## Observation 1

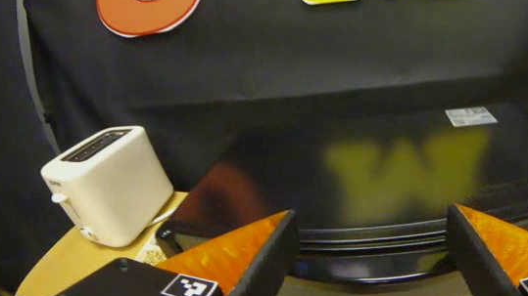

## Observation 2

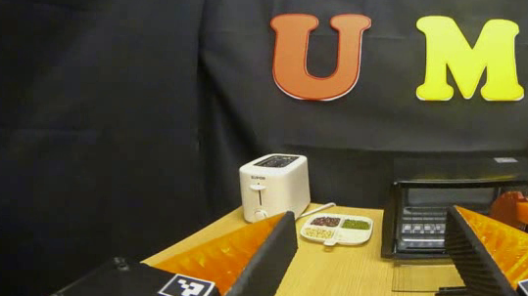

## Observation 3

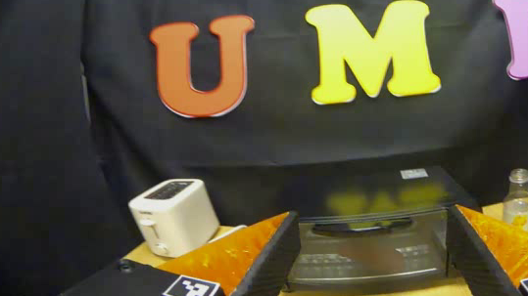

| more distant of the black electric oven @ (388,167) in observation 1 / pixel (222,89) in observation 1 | pixel (222,89) in observation 1 |
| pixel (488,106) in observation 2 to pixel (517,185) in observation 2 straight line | 17.4 inches |
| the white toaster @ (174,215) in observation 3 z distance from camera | 25.2 inches |
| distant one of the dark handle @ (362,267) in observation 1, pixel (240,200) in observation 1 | pixel (240,200) in observation 1 |
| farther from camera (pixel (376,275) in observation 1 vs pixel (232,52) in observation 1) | pixel (232,52) in observation 1 |
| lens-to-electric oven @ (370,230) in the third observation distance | 16.9 inches |
